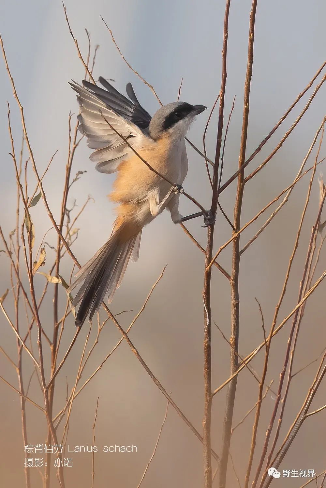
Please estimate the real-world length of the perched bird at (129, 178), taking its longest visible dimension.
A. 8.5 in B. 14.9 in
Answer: A
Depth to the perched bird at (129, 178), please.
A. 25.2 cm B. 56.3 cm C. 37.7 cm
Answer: B
